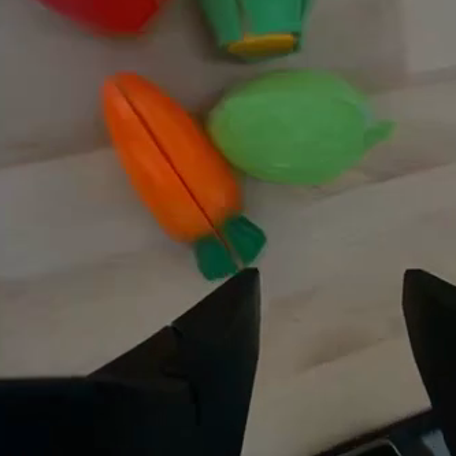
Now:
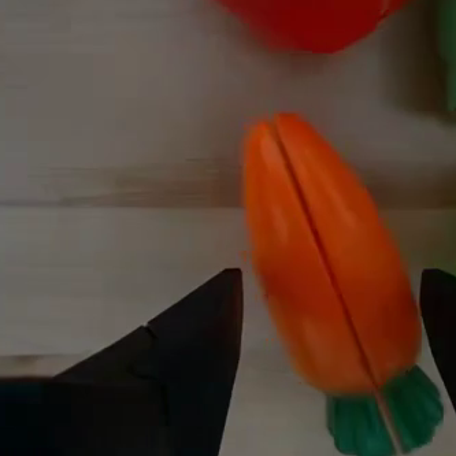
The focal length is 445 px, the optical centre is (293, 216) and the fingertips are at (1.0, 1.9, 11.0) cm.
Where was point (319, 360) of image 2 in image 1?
[179, 222]
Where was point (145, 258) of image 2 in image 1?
[51, 196]
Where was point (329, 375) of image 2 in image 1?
[187, 229]
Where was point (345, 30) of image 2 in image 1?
[140, 16]
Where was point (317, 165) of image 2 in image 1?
[149, 100]
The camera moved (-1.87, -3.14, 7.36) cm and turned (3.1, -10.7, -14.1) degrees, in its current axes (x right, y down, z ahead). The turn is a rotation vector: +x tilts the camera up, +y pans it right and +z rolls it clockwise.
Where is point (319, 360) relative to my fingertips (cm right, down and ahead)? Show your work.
In image 1: (179, 222)
Lens distortion: small
Without the rotation = (179, 222) rotated by (-3.1, 10.7, 14.1) degrees = (263, 228)
Shift in y = 228 - 360 = -132 px
Pixels from centre = 228 - 216 = 12 px
Depth = (focal length * move down - pixels from centre * move ahead) / shift = (445 * (-3.14) - 12 * 7.36) / (-132) = (-1397.3 - 88.32) / (-132) = -1485.62 / (-132) = 11.3 cm
Right of the camera = (x - centre x) * depth / focal length = (319 - 293) * 11.3 / 445 = 0.7 cm
Down from the camera = (y - centre y) * depth / focal length = (360 - 216) * 11.3 / 445 = 3.7 cm
From the fingertips = (right, down, depth) - fingertips = (0.7, 3.7, 11.3) - (1.0, 1.9, 11.0) = (-0.3, 1.8, 0.3) cm
Between the fingers? maybe
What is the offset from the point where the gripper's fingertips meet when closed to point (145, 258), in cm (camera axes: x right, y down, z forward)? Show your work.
In image 1: (51, 196)
Lens distortion: small
Without the rotation = (51, 196) rotated by (-3.1, 10.7, 14.1) degrees = (158, 176)
Shift in y = 176 - 258 = -82 px
Pixels from centre = 176 - 216 = -40 px
Depth = (focal length * move down - pixels from centre * move ahead) / shift = (445 * (-3.14) - (-40) * 7.36) / (-82) = (-1397.3 - (-294.4)) / (-82) = -1102.9 / (-82) = 13.5 cm
Right of the camera = (x - centre x) * depth / focal length = (145 - 293) * 13.5 / 445 = -4.5 cm
Down from the camera = (y - centre y) * depth / focal length = (258 - 216) * 13.5 / 445 = 1.3 cm
From the fingertips = (right, down, depth) - fingertips = (-4.5, 1.3, 13.5) - (1.0, 1.9, 11.0) = (-5.5, -0.6, 2.5) cm
Between the fingers? no
